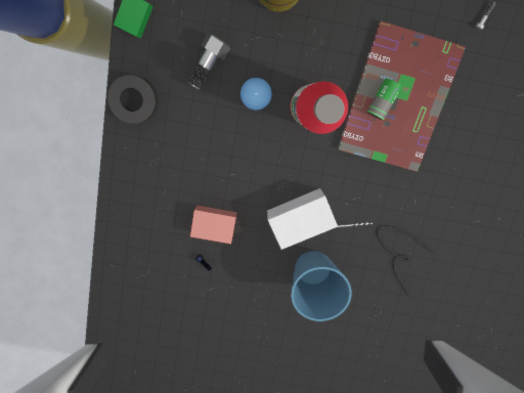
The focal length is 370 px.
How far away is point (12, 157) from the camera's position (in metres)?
1.236

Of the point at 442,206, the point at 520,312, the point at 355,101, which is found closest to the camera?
the point at 355,101

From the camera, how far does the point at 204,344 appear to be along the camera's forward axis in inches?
25.17

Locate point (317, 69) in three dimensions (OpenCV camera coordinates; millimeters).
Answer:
(78, -179, 525)

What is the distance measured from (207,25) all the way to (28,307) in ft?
4.399

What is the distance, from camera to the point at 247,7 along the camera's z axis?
504mm

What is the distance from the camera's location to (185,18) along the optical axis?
507 millimetres

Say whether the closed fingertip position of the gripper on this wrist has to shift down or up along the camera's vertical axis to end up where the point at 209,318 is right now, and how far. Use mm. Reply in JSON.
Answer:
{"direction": "down", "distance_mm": 154}

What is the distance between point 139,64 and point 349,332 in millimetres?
536

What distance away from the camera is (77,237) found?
1310 millimetres

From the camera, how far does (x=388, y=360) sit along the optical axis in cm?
64.8

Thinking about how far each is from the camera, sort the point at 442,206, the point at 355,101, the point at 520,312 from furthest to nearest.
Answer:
the point at 520,312 > the point at 442,206 > the point at 355,101

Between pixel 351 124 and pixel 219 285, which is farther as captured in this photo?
pixel 219 285

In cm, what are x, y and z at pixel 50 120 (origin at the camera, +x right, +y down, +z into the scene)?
(-68.3, -24.3, 120.7)

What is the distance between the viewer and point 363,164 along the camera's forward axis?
1.837ft

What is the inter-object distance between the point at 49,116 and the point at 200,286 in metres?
0.926

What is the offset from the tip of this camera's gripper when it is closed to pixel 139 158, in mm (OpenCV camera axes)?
(-183, -109, 432)

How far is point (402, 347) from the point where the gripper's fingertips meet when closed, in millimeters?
608

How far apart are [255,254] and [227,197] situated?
0.102 meters

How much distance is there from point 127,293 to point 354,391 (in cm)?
43.3

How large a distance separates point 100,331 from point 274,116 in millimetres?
460

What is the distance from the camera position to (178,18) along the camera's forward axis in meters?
0.507

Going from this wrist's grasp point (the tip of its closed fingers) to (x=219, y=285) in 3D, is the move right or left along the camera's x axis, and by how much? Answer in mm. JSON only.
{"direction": "left", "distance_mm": 70}

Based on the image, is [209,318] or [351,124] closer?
[351,124]

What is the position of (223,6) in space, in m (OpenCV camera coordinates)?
(-0.052, -0.256, 0.504)

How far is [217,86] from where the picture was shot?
20.88 inches
